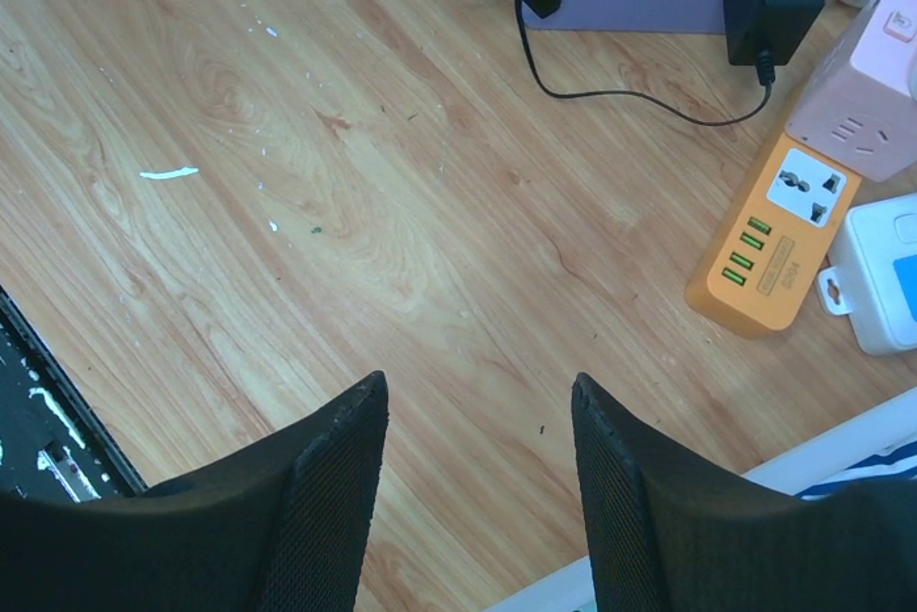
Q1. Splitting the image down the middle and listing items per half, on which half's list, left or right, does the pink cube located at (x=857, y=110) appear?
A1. right

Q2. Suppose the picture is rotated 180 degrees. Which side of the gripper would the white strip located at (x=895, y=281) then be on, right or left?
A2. left

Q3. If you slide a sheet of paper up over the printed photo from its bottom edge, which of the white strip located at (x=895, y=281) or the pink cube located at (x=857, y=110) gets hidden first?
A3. the white strip

